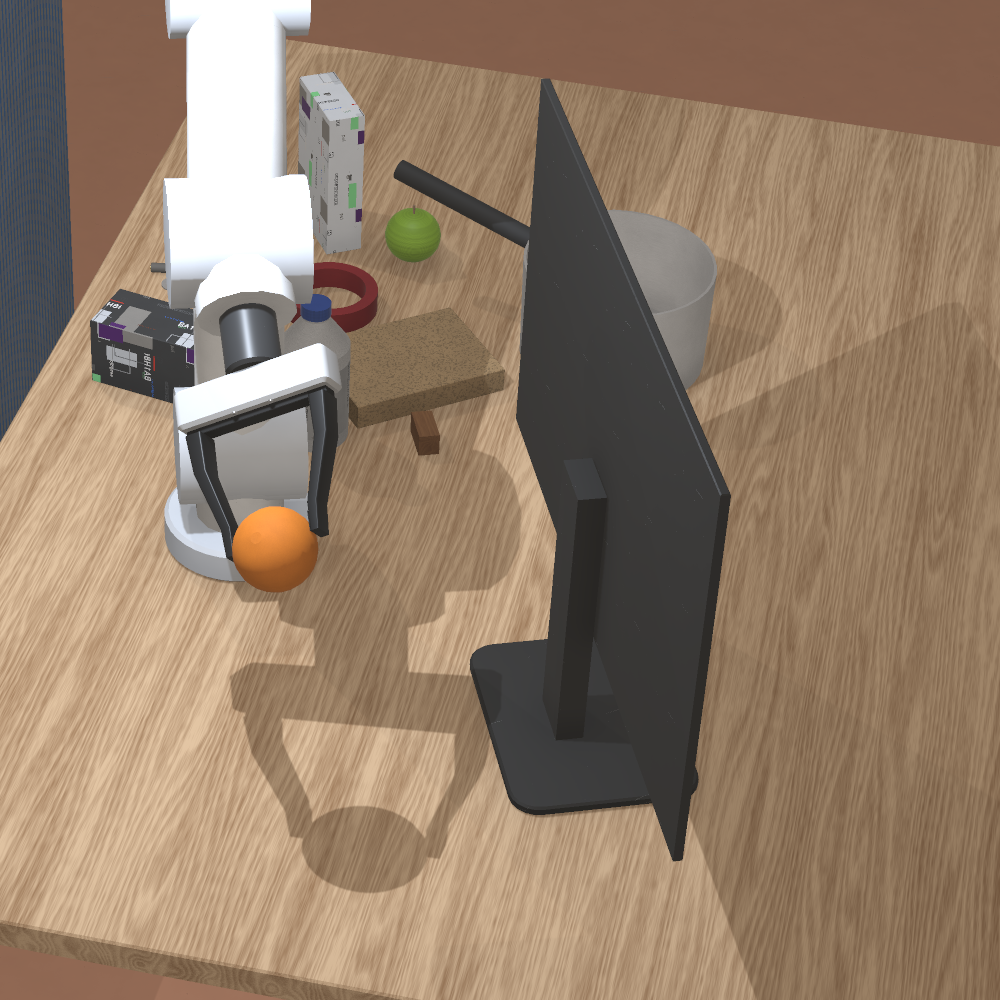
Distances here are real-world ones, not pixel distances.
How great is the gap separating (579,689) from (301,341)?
509mm

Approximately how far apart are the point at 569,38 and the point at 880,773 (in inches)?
110.36

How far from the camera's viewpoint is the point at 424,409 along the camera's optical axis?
9.773 feet

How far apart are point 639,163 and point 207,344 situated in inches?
35.15

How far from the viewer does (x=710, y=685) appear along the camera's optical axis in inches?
105.21

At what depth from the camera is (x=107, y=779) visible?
253.1cm

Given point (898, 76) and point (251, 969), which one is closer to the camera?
point (251, 969)

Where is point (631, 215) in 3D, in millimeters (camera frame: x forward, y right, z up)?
(3089, 139, 300)

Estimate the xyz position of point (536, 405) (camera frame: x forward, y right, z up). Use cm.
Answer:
(267.6, 3.3, 8.6)

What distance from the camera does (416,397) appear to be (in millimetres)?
2964

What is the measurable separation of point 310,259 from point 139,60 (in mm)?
2715

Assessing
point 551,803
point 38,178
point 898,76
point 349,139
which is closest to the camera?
point 551,803

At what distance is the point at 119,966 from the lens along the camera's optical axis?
94.34 inches

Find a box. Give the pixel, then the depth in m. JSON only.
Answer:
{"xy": [143, 345], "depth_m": 2.936}

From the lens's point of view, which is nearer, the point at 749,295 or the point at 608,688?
the point at 608,688

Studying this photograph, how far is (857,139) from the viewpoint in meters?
3.458

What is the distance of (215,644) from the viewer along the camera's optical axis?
2.678 metres

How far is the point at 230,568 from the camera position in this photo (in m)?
2.736
